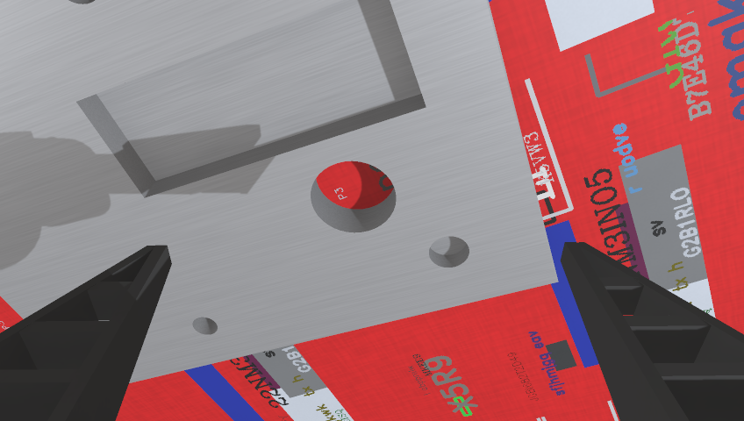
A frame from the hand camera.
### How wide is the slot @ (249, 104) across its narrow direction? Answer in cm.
~3.6 cm

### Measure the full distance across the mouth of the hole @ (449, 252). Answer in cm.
~1.4 cm

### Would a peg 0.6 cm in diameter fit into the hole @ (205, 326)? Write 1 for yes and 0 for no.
1

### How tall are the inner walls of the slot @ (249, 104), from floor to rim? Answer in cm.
~1.1 cm

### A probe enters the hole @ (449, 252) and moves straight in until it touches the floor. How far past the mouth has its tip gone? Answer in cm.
~0.7 cm

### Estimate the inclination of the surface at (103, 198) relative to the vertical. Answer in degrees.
~90 deg

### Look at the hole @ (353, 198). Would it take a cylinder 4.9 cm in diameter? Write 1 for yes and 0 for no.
0

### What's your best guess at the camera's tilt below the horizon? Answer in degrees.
~55 deg

